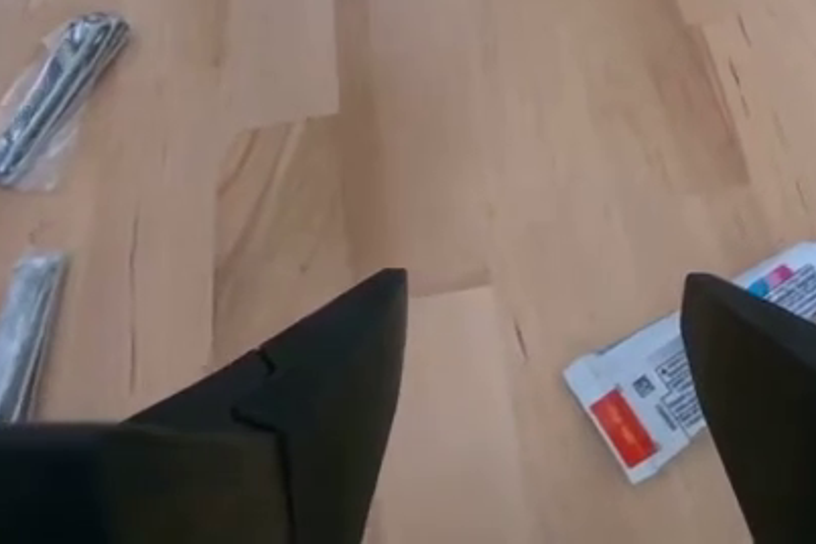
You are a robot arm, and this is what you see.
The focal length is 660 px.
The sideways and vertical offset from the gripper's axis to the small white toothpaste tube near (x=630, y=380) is 2.7 centimetres right and 6.2 centimetres down.
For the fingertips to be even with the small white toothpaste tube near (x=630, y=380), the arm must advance 5.9 centimetres.
